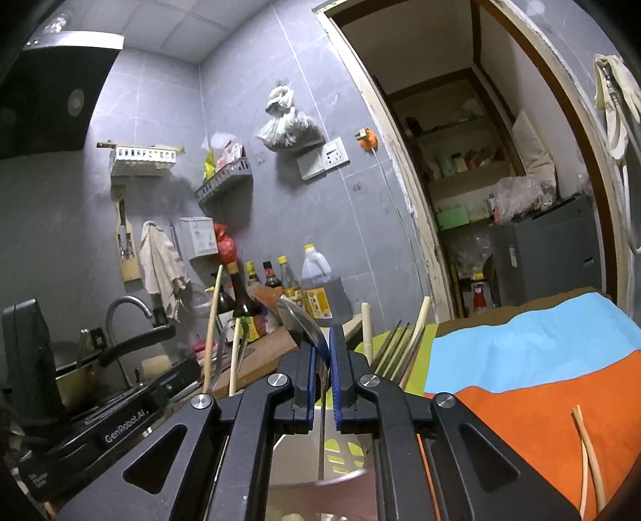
> I need the actual distance from the point at (121, 169) to the point at (472, 150), not the on-screen one.
a: 19.1 inches b: 84.8 inches c: 40.2 inches d: 9.0 inches
b
> Who's closer to the camera, the point at (121, 169) or the point at (457, 98)?
a: the point at (121, 169) b: the point at (457, 98)
a
> How much further from the camera does the point at (162, 309) appear to be than the point at (347, 356)?
a: 3.2 inches b: 11.9 inches c: 23.1 inches d: 6.2 inches
c
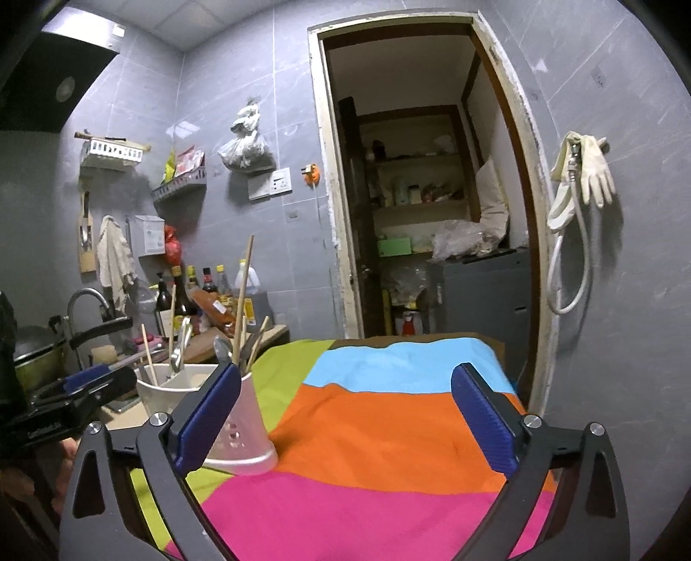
> I need the actual distance from the point at (192, 429) to the point at (356, 323), not the on-screen one.
a: 32.7 inches b: 18.8 inches
a
> Who's closer to the camera, the point at (356, 323) or the point at (362, 504)?
a: the point at (356, 323) b: the point at (362, 504)
b
> How much further from the camera does the point at (457, 187) appear to be than the point at (192, 429)?
a: 19.8 inches b: 71.1 inches c: 10.4 inches d: 37.5 inches
b
